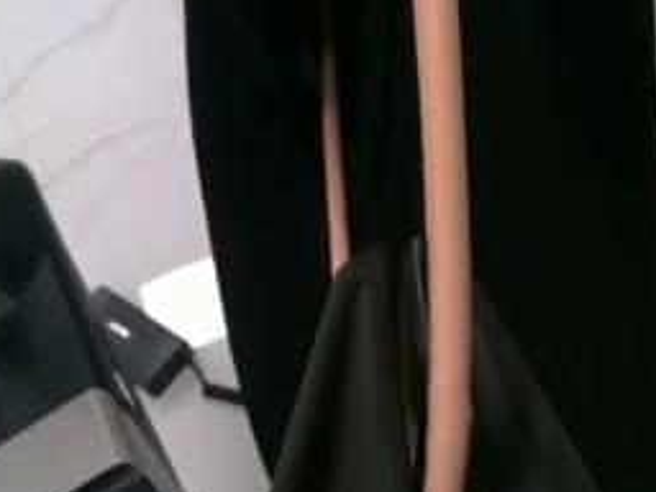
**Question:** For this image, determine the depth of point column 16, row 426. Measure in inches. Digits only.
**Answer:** 18.5

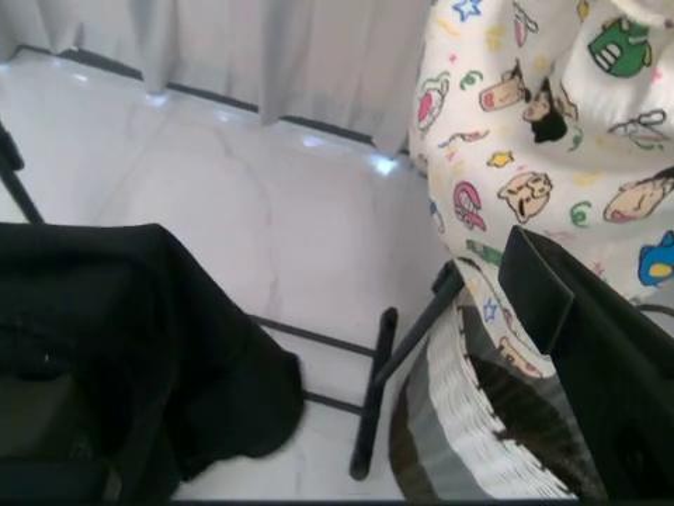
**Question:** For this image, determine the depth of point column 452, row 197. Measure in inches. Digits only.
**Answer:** 18.8

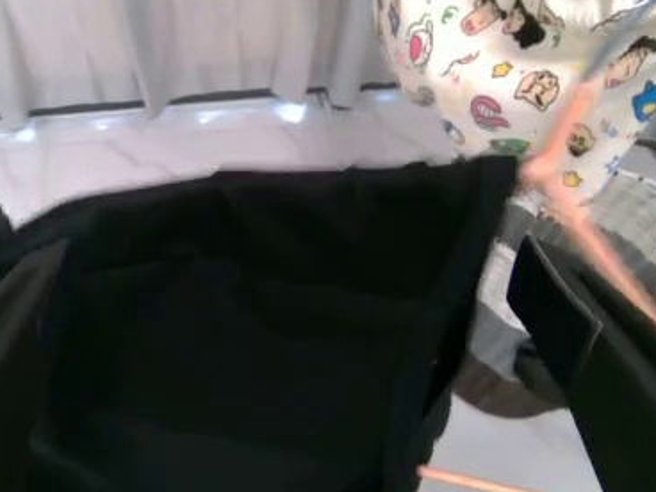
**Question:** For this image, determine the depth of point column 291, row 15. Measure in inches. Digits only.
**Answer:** 62.3

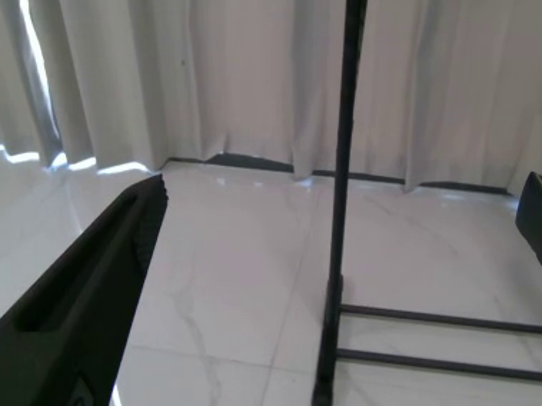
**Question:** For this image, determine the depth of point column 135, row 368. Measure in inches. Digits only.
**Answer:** 39.0

